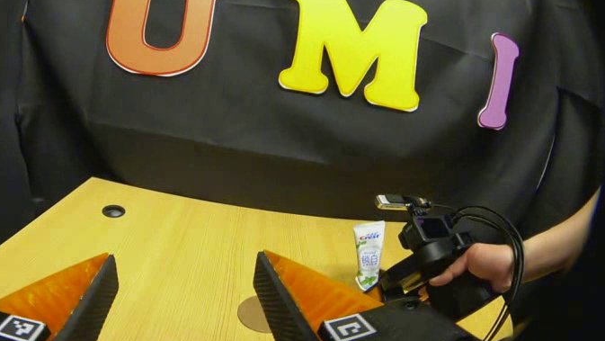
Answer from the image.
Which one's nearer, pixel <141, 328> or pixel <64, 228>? Pixel <141, 328>
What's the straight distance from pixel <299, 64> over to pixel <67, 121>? 61.8 centimeters
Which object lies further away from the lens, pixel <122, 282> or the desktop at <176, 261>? The desktop at <176, 261>
